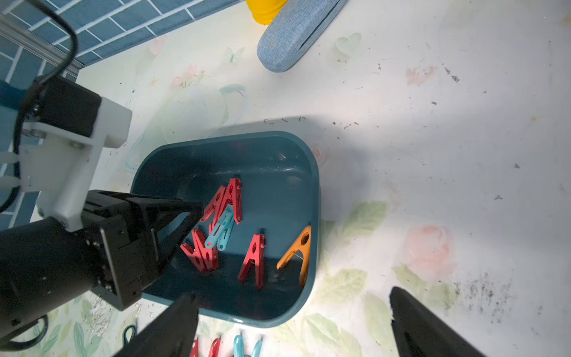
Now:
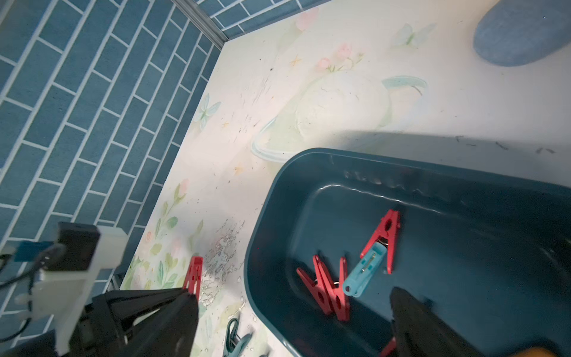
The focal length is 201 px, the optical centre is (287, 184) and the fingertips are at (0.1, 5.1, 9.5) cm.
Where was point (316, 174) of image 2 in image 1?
[176, 168]
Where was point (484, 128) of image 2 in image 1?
[276, 111]
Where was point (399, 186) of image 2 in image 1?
[235, 159]
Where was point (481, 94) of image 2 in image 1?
[272, 91]
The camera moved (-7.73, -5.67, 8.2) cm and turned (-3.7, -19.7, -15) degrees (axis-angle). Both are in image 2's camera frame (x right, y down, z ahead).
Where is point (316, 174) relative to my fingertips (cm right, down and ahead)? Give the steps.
Same point in image 1: (176, 168)
Lens distortion: small
Corrected for the turn = (176, 168) rotated by (3.7, 19.7, 15) degrees = (262, 140)
Disparity in x = 262 - 316 = -54 px
Pixels from centre = 262 - 287 = -25 px
Depth = (focal length * move right - pixels from centre * move ahead) / disparity = (201 * (-7.73) - (-25) * 8.2) / (-54) = (-1553.73 - (-205)) / (-54) = -1348.73 / (-54) = 25.0 cm
Right of the camera = (x - centre x) * depth / focal length = (316 - 287) * 25.0 / 201 = 3.6 cm
Down from the camera = (y - centre y) * depth / focal length = (174 - 184) * 25.0 / 201 = -1.2 cm
Offset = (right, down, depth) - fingertips = (3.6, -1.2, 25.0) - (0.1, 5.1, 9.5) = (3.5, -6.3, 15.5) cm
Is that point where the fingertips would close? no
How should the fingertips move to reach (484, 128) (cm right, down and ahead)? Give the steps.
Same point in image 1: (276, 111)
Lens distortion: small
Corrected for the turn = (276, 111) rotated by (3.7, 19.7, 15) degrees = (370, 100)
Disparity in x = 370 - 484 = -114 px
Pixels from centre = 370 - 287 = 83 px
Depth = (focal length * move right - pixels from centre * move ahead) / disparity = (201 * (-7.73) - 83 * 8.2) / (-114) = (-1553.73 - 680.6) / (-114) = -2234.33 / (-114) = 19.6 cm
Right of the camera: about 19.3 cm
Down from the camera: about -5.2 cm
Offset = (right, down, depth) - fingertips = (19.3, -5.2, 19.6) - (0.1, 5.1, 9.5) = (19.2, -10.3, 10.1) cm
Is that point where the fingertips would close? no
